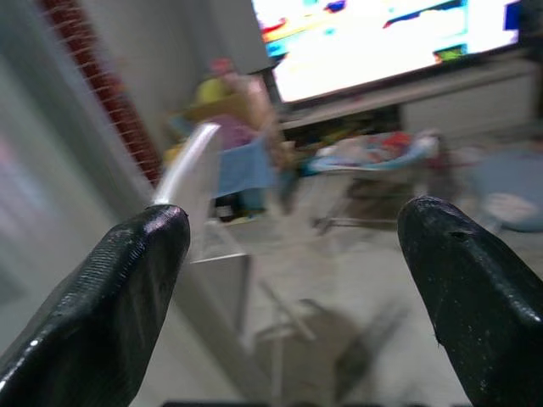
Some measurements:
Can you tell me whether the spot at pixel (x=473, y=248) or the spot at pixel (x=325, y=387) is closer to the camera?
Going with the spot at pixel (x=473, y=248).

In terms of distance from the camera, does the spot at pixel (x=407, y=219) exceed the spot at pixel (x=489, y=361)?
yep

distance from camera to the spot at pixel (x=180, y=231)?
Its depth is about 9.5cm.

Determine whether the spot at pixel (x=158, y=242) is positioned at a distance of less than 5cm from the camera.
nope

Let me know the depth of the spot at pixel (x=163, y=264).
8.1cm.

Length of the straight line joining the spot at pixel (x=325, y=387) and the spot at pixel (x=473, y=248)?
approx 94.0cm

